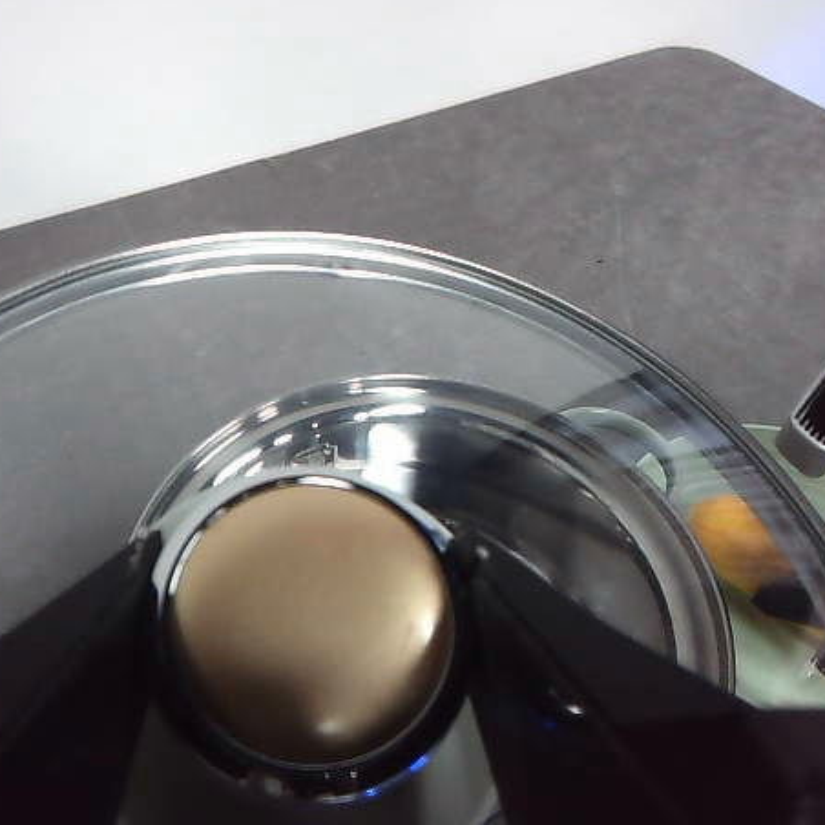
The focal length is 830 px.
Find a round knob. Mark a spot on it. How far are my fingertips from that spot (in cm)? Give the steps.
Where the fingertips would meet: pixel (307, 555), depth ≈ 13.3 cm
Round knob: pixel (313, 605), depth ≈ 10.6 cm
Ahead = object depth − fingertip depth = 10.6 − 13.3 = -2.7 cm
Right of the fingertips ≈ 0.1 cm
Down from the fingertips ≈ 0.1 cm
Distance = √(ahead² + right² + down²) = √((-2.7)² + 0.1² + 0.1²) = 2.7 cm
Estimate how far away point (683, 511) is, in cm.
19.7
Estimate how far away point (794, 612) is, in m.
0.18
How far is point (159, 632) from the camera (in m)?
0.11
